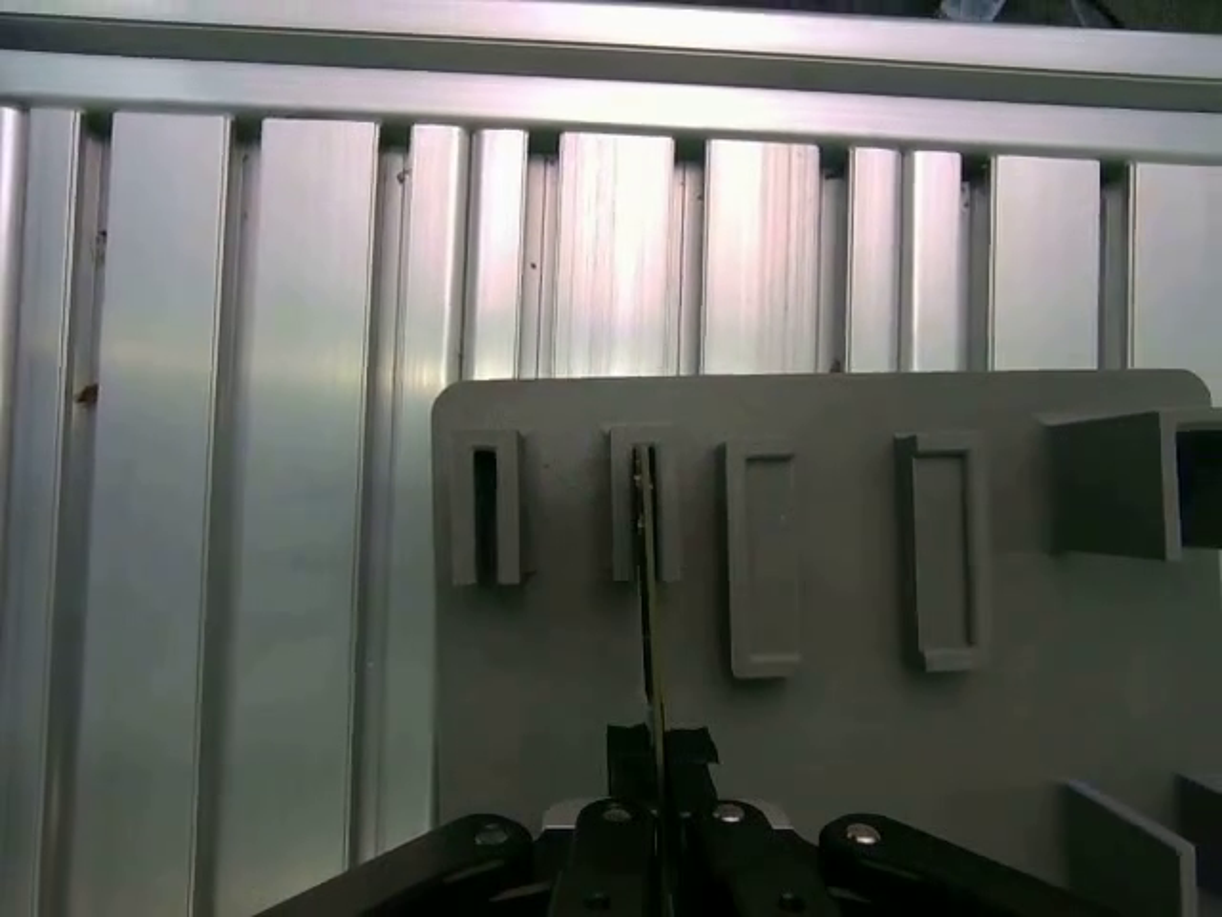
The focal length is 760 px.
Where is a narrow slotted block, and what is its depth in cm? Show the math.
Position in the image: (944, 488)
Endpoints: (939, 434), (951, 669)
Apparent size = sqrt((951 - 939)**2 + (669 - 434)**2) = 235 px
Actual size ~ 5.8 cm
Depth = focal length * actual size / apparent size = 760 * 5.8 / 235 = 18.8 cm
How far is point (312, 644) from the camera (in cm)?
19.8
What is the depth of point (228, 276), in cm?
20.3
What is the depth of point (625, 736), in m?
0.152
